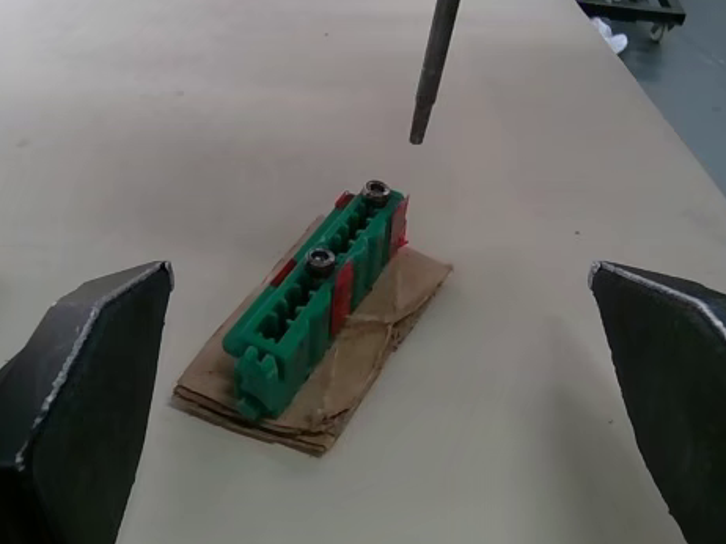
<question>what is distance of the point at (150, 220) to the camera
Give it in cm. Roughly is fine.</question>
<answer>13 centimetres.</answer>
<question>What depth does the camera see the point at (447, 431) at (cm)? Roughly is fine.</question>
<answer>10 centimetres.</answer>
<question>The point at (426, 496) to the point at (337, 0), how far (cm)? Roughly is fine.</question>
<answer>18 centimetres.</answer>
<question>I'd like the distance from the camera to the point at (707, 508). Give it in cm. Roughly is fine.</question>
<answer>7 centimetres.</answer>
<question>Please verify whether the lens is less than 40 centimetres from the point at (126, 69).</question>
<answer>Yep.</answer>
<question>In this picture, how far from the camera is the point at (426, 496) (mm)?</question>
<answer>91 millimetres.</answer>
